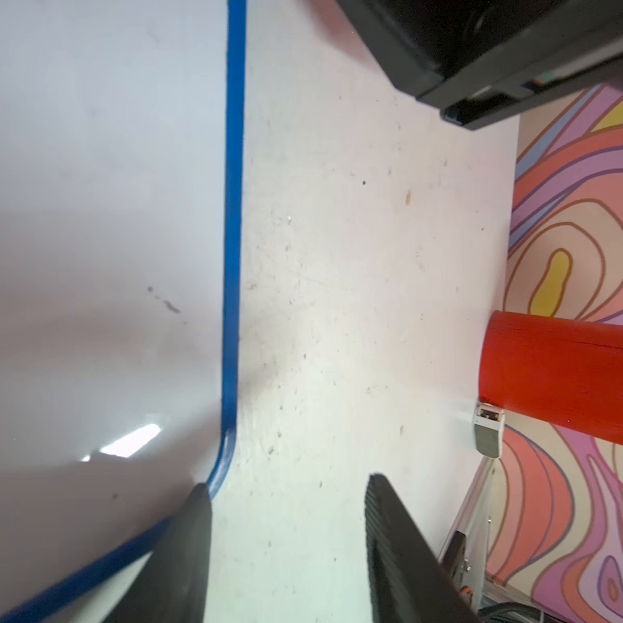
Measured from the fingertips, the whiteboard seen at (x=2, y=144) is 3.8 in away.
